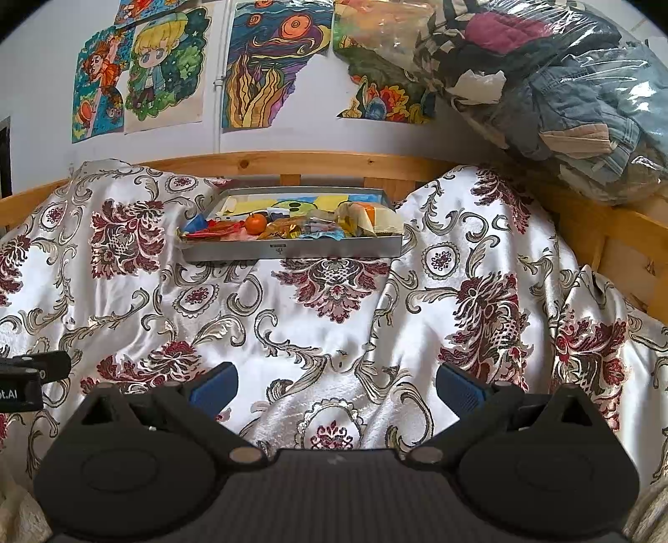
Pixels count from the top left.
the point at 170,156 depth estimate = 27.2 inches
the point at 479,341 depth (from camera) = 11.5 inches
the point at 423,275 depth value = 17.3 inches
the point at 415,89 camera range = 25.0 inches
